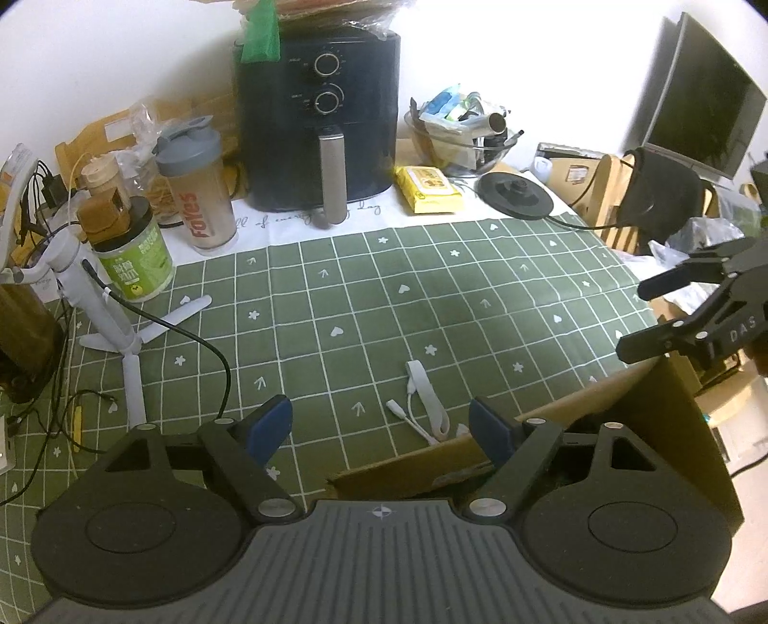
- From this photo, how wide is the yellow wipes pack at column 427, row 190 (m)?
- 0.096 metres
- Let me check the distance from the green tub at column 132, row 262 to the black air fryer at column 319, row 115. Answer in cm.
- 31.3 centimetres
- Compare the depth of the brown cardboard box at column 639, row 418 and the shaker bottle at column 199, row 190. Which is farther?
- The shaker bottle
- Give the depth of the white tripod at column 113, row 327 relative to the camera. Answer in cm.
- 30.5 centimetres
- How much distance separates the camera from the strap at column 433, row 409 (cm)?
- 36.0 centimetres
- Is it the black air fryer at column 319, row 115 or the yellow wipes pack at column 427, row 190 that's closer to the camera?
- The black air fryer
